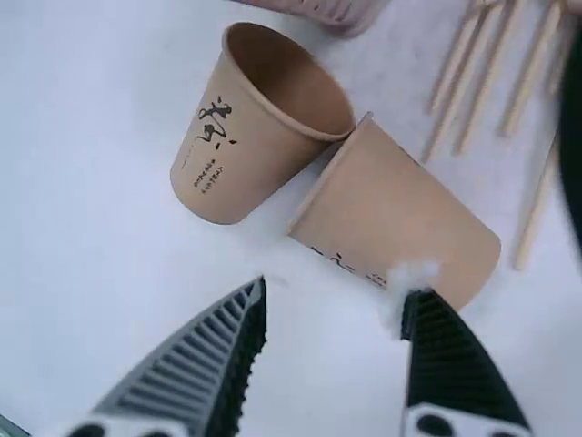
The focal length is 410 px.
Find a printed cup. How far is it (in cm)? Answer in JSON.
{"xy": [241, 151], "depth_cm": 18.4}
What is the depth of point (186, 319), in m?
0.315
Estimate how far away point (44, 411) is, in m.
0.440
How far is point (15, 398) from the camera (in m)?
0.458
